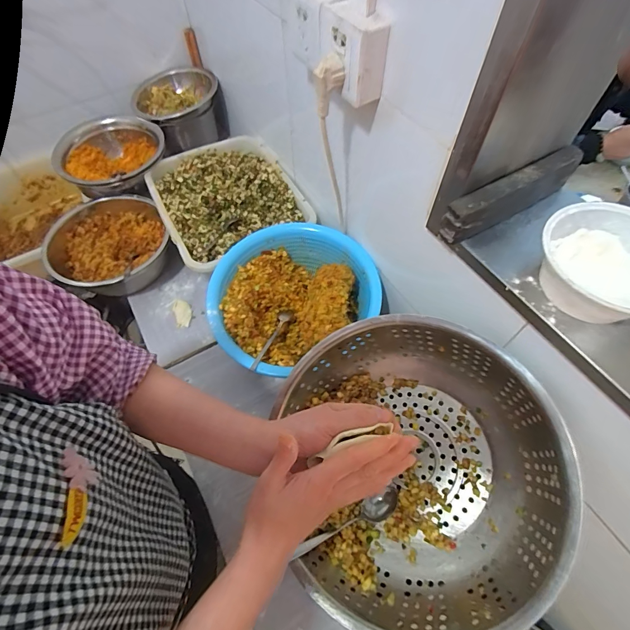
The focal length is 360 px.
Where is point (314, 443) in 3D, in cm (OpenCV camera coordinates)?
(0.0, 12.4, 35.3)

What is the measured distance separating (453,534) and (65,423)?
0.51 meters

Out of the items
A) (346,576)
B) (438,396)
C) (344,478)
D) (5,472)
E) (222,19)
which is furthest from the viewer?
(222,19)

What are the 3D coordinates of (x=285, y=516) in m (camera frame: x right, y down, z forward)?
(-0.026, 0.179, 0.325)

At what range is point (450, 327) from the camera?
50.6 cm

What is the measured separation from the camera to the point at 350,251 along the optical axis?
28.44 inches

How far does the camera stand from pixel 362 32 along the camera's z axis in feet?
1.33

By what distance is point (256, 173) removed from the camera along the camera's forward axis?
906mm

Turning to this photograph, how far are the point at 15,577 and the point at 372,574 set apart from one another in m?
0.45

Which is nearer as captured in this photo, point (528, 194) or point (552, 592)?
point (552, 592)

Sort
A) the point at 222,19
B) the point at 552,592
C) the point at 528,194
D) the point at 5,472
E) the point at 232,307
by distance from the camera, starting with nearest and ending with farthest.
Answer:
the point at 5,472 → the point at 552,592 → the point at 528,194 → the point at 232,307 → the point at 222,19

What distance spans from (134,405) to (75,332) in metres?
0.10

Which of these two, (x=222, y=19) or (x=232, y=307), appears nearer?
(x=232, y=307)

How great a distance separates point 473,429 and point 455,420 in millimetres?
28

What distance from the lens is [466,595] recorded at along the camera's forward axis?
18.32 inches

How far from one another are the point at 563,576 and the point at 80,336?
1.783 feet

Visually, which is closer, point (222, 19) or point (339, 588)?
point (339, 588)

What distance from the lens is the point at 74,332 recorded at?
0.35 m

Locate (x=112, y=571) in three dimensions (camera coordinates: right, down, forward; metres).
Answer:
(-0.161, 0.204, 0.289)

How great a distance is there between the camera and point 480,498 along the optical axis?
52.0cm

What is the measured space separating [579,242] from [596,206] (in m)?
0.04

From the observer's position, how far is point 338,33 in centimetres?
43.4

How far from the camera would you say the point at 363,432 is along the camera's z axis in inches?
13.71
